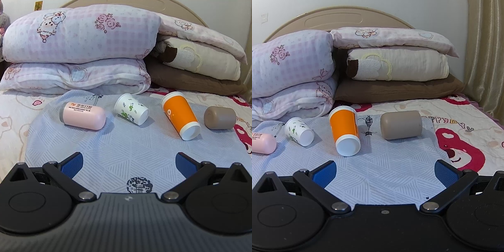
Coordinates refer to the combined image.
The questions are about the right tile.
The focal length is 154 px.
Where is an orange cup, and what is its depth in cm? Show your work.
Position in the image: (344, 131)
Opposite edges: (331, 133), (358, 128)
Size in pixels = sqrt((358 - 331)**2 + (133 - 128)**2) = 27 px
Actual size ~ 6.9 cm
Distance from the camera = focal length * actual size / size in pixels = 154 * 6.9 / 27 = 39.4 cm
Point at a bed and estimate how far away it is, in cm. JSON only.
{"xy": [487, 132], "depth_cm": 50.7}
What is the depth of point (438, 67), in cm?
65.8
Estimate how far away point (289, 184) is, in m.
0.077
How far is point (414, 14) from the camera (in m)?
0.903
